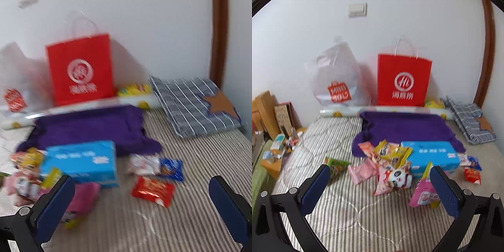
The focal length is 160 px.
> Find out if the blue wrapper at pixel <171, 168> is farther than 0.21 meters from the camera
Write 1 for yes and 0 for no.
1
> Find out if the red wrapper at pixel <152, 190> is farther than 0.1 meters from the camera
Write 1 for yes and 0 for no.
1
> Find out if the spot at <86, 196> is farther than 0.5 meters from the camera
Write 1 for yes and 0 for no.
0
> Find out if the spot at <224, 199> is farther than 0.04 meters from the camera
Write 1 for yes and 0 for no.
1
> Find out if the spot at <186, 225> is farther than 0.1 meters from the camera
Write 1 for yes and 0 for no.
1
> Find out if the spot at <136, 95> is farther than 0.24 meters from the camera
Write 1 for yes and 0 for no.
1
> Tell me how far into the scene the spot at <51, 186> sits, measured from the camera.
0.235 meters
> In the actual world, the blue wrapper at pixel <171, 168> is how far from the red wrapper at pixel <152, 190>?
0.077 meters
